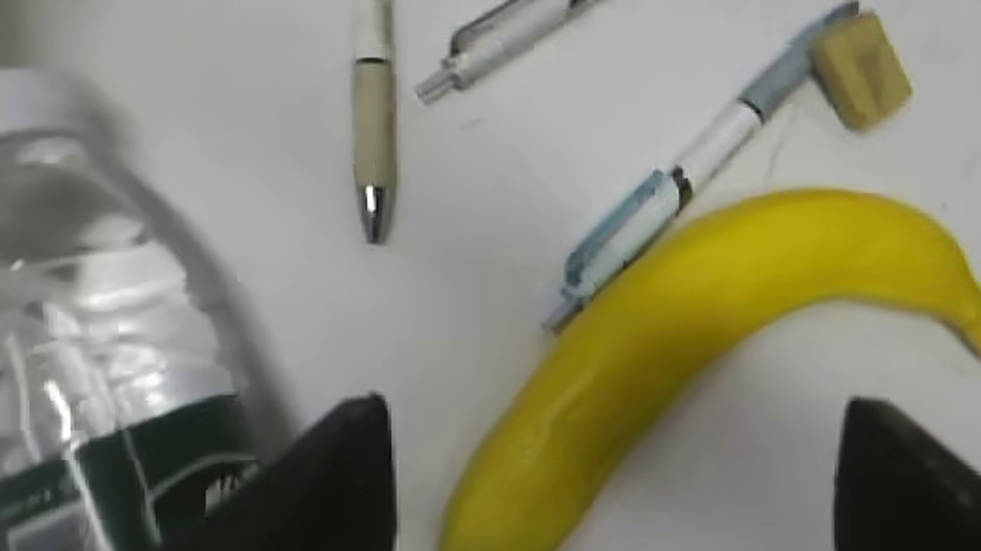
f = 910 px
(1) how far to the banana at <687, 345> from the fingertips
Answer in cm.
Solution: 12.8 cm
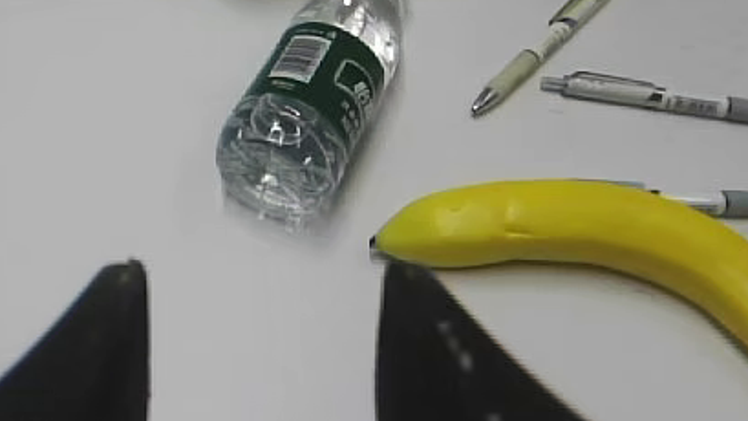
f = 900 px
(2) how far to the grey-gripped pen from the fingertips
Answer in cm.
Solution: 42.5 cm
